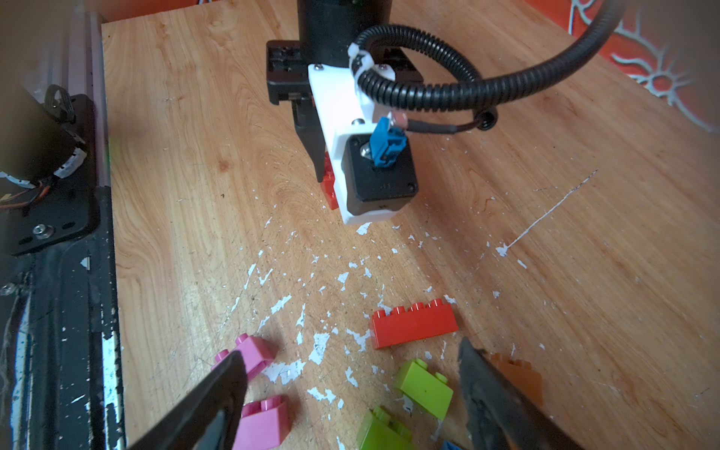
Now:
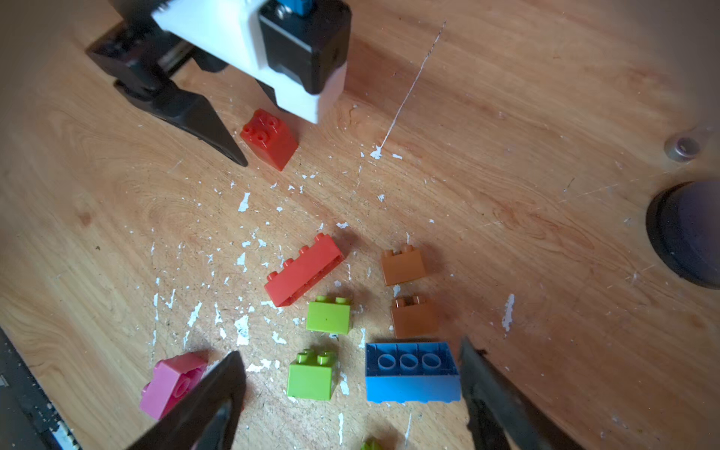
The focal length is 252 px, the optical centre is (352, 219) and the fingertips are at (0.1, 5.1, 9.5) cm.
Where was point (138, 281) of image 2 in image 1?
[243, 243]
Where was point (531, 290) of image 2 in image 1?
out of view
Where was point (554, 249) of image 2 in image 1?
out of view
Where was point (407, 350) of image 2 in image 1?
out of view
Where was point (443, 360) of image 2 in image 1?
out of view
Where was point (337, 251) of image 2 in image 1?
[455, 327]
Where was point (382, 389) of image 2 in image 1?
out of view
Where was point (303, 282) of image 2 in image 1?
[409, 338]
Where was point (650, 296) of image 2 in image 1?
out of view
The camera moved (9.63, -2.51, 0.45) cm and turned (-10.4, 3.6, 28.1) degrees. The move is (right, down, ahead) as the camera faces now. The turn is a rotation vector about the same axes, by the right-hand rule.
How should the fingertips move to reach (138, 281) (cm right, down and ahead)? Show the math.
Match in image 1: (243, 243)
Lens distortion: small
Without the rotation = (243, 243) rotated by (10.4, -3.6, -28.1) degrees = (240, 252)
Shift in x = 240 - 138 = 102 px
Pixels from centre = 240 - 352 = -112 px
Depth = (focal length × move right - pixels from centre × move ahead) / shift = (252 × 9.63 - (-112) × 0.45) / 102 = (2426.76 - (-50.4)) / 102 = 2477.16 / 102 = 24.3 cm
Right of the camera ≈ -20.7 cm
Down from the camera ≈ 5.6 cm
From the fingertips = (right, down, depth) - fingertips = (-20.7, 5.6, 24.3) - (0.1, 5.1, 9.5) = (-20.8, 0.5, 14.8) cm
If I closed now, would that point be between the fingertips? no
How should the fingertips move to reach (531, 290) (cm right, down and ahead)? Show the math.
Match in image 1: out of view, so can't triangulate
Estimated depth ≈ 20.8 cm
Right of the camera ≈ 14.8 cm
Down from the camera ≈ 5.5 cm
From the fingertips = (right, down, depth) - fingertips = (14.8, 5.5, 20.8) - (0.1, 5.1, 9.5) = (14.7, 0.4, 11.3) cm
If I closed now, would that point be between the fingertips? no
